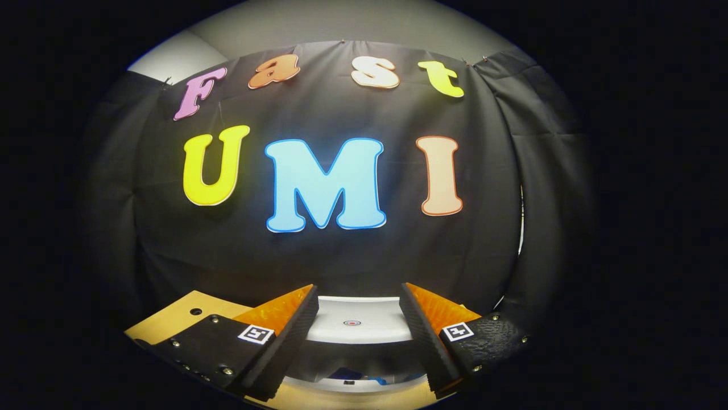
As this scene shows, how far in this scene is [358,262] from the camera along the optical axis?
51.9cm

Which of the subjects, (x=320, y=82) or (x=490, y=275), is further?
(x=490, y=275)

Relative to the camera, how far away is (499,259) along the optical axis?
538mm

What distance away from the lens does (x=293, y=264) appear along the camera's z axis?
499mm

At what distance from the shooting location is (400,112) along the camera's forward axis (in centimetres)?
51.0

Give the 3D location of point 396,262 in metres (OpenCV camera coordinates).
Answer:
(0.112, 0.182, 0.531)

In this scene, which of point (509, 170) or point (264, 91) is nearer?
point (264, 91)

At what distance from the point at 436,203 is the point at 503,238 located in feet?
1.153

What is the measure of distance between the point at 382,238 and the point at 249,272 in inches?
17.85

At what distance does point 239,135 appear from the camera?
1.469 feet

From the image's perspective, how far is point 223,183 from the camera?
44.4 centimetres

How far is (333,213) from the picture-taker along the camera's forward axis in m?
0.500

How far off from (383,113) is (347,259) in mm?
534

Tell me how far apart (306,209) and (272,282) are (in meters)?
0.302

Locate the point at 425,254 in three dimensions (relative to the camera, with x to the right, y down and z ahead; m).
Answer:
(0.212, 0.161, 0.540)

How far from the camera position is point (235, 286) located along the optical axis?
0.476m

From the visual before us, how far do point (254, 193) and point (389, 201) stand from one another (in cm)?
40.6

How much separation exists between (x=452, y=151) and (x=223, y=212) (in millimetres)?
792

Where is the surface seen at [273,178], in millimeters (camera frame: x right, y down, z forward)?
(-252, -106, 478)

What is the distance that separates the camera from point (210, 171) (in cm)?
43.0
